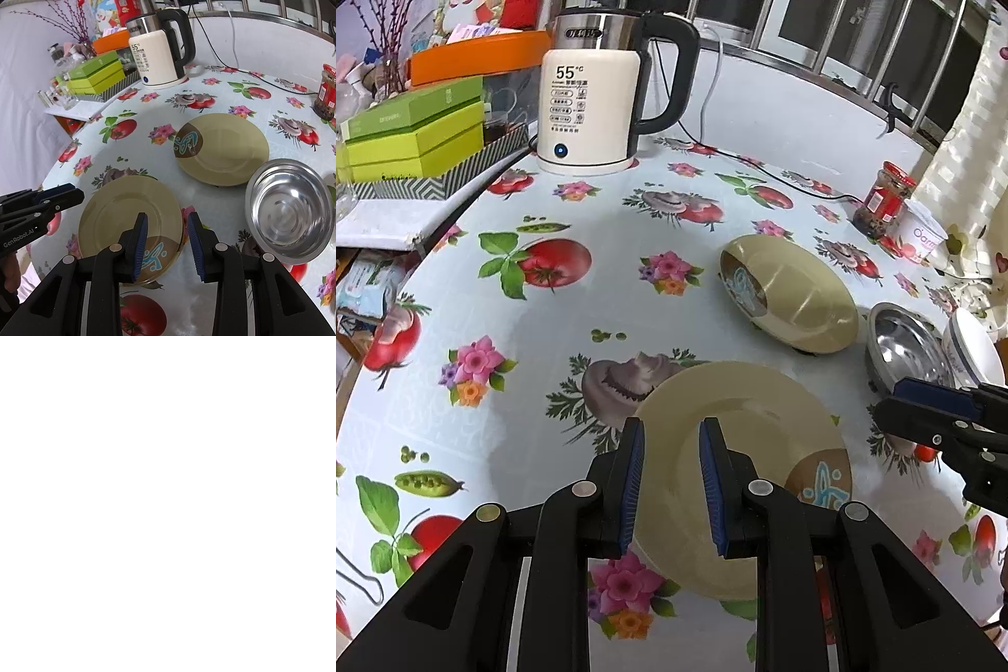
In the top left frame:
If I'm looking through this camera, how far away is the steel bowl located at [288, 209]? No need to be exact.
About 16 centimetres from the camera.
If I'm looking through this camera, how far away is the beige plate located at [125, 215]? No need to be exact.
About 20 centimetres from the camera.
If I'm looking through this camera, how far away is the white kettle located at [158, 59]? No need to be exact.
About 36 centimetres from the camera.
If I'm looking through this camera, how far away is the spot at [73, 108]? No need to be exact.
About 57 centimetres from the camera.
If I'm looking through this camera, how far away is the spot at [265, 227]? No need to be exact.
About 16 centimetres from the camera.
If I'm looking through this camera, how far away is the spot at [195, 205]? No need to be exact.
About 20 centimetres from the camera.
